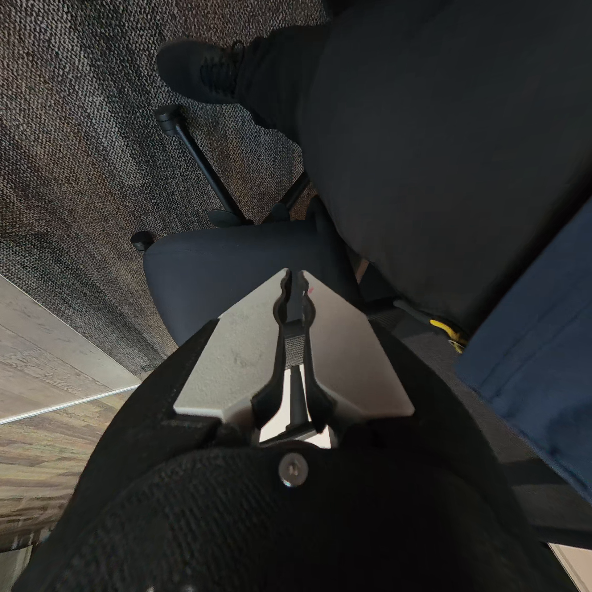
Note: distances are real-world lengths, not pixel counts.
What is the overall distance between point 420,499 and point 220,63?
0.735 metres

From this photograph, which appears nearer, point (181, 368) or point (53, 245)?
point (181, 368)

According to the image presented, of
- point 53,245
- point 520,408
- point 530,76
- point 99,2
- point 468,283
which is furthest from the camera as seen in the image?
point 53,245

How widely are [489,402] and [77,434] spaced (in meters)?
2.642

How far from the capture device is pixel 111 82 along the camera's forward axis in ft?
1.793

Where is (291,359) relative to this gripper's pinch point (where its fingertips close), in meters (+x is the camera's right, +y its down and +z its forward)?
(-0.009, 0.149, 0.375)

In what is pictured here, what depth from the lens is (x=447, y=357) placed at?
11.78 inches

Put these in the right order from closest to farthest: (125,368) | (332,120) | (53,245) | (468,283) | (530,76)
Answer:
(530,76)
(468,283)
(332,120)
(53,245)
(125,368)

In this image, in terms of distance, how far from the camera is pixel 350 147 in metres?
0.215

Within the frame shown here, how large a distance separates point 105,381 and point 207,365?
179.6 cm

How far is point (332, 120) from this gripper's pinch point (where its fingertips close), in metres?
0.176

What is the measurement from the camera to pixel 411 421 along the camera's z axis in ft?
0.203

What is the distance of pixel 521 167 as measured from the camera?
0.383 ft

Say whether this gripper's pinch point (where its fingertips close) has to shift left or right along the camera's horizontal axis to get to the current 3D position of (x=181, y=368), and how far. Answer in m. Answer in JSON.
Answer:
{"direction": "left", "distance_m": 0.035}

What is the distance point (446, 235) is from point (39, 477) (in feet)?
12.157

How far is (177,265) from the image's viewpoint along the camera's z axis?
40.6cm

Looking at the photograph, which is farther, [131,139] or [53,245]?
[53,245]

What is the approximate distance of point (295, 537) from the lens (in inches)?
1.63

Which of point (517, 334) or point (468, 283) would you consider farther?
point (468, 283)

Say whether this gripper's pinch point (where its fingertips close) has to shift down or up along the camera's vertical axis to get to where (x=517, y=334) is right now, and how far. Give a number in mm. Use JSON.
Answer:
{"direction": "down", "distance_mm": 35}

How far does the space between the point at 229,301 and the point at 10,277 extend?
0.850 meters

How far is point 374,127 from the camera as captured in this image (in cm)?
18.8

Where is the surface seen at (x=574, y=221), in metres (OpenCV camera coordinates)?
(0.124, -0.033, 0.111)

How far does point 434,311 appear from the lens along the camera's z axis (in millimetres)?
206

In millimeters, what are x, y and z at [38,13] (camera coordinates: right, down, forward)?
(-469, -514, 451)

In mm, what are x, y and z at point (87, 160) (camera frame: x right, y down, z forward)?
(-535, -348, 636)

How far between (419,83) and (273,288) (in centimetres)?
16.1
